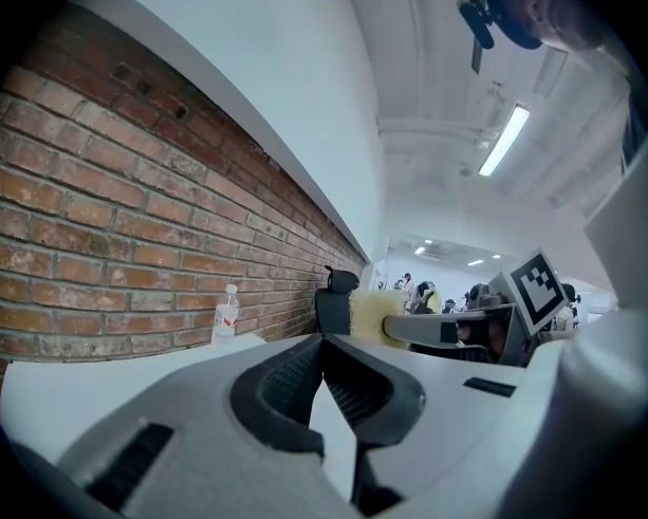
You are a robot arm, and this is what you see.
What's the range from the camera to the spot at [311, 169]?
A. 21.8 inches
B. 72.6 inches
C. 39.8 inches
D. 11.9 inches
A. 21.8 inches
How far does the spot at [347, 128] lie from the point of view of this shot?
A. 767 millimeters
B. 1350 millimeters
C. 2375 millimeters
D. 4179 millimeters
A. 767 millimeters
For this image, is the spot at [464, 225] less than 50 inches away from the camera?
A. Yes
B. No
B. No
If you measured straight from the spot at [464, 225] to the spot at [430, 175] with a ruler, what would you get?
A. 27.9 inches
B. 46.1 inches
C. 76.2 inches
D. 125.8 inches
B. 46.1 inches
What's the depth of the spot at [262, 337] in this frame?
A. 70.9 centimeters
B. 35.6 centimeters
A. 70.9 centimeters
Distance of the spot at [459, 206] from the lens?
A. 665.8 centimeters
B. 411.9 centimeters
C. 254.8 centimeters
C. 254.8 centimeters
